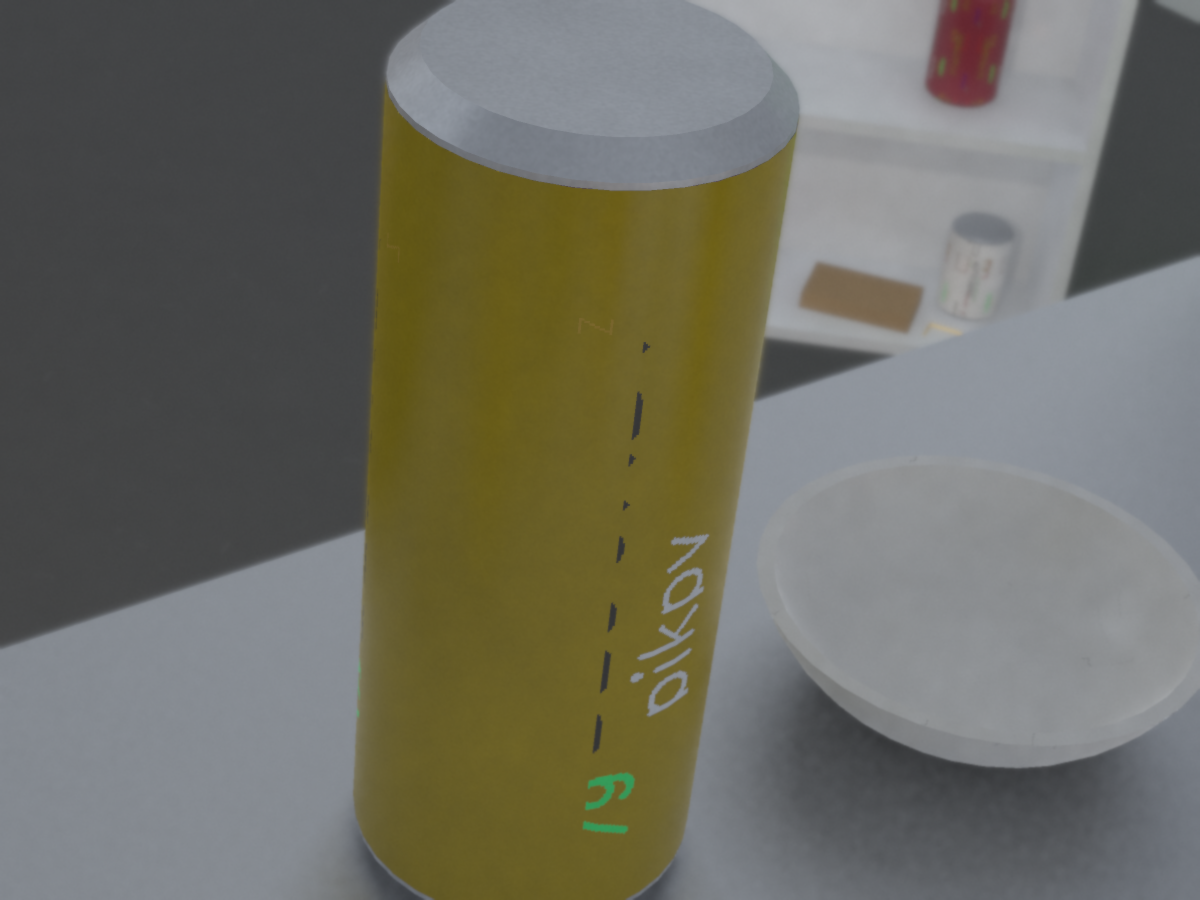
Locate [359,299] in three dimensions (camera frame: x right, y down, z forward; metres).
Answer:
(-0.279, -0.175, 2.646)

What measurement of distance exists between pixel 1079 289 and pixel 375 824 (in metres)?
2.570

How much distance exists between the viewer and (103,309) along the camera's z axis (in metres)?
2.577

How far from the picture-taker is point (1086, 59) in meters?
2.573

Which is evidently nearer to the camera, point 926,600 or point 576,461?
point 576,461

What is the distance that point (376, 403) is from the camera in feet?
1.018

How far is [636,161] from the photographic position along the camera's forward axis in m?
0.271

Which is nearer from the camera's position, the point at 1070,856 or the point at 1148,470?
the point at 1070,856

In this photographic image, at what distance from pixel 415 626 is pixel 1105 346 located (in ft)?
0.774

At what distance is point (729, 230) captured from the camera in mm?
281

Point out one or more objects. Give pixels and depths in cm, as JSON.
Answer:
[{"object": "can", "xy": [558, 432], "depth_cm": 29.0}]

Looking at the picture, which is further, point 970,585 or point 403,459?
point 970,585

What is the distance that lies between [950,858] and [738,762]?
39 mm

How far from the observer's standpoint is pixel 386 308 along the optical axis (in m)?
0.299

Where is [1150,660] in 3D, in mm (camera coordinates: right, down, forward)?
(95, 36, 395)

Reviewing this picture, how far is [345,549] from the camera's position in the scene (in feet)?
1.373

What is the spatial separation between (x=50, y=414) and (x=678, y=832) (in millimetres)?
2134

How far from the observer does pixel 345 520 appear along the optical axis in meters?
2.299
